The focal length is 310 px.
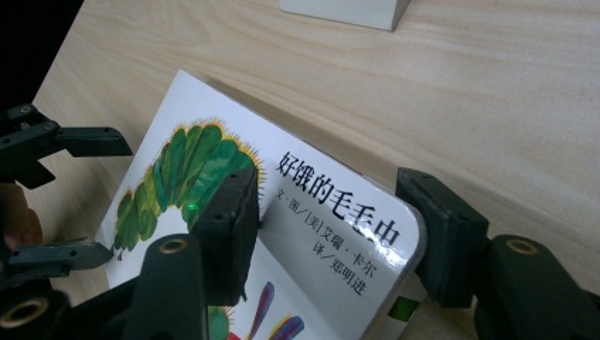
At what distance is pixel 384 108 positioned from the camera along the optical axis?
5.36 inches

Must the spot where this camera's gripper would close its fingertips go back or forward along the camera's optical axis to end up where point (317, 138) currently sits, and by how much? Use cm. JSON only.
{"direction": "forward", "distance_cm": 3.8}

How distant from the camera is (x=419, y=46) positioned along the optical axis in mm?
135

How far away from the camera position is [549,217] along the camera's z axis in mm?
97

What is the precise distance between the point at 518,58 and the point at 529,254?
84 millimetres

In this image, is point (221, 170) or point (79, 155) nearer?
point (221, 170)

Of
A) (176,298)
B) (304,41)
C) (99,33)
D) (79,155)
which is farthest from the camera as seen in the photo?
(99,33)

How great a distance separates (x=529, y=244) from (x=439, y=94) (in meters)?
0.076

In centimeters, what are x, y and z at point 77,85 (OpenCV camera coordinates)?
(-24.4, -9.2, 33.5)

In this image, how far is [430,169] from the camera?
119mm

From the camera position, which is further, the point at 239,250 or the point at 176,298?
the point at 239,250

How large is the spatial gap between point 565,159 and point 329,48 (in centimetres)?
11.2

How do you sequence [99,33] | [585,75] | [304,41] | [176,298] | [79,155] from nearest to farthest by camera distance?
[176,298], [585,75], [304,41], [79,155], [99,33]

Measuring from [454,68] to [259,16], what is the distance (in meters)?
0.129

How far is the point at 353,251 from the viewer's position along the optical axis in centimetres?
7.9

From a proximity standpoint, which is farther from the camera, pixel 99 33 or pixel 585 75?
pixel 99 33

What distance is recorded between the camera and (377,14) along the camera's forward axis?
14.9 cm

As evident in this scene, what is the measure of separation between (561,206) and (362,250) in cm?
6.9

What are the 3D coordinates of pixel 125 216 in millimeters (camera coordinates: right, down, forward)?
(-105, 28, 185)

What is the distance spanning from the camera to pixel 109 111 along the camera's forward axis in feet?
0.907

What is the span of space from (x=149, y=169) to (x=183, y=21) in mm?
137

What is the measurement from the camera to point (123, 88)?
0.273 metres

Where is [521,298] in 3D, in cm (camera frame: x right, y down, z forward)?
(3.7, 2.2, 5.1)

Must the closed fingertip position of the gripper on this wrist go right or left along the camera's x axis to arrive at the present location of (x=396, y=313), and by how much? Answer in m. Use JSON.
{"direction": "right", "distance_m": 0.020}

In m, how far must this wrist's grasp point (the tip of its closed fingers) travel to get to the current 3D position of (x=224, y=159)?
0.042

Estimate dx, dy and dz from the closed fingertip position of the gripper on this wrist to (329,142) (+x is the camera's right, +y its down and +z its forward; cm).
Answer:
(0.5, -2.0, 3.4)

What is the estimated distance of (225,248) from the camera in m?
0.069
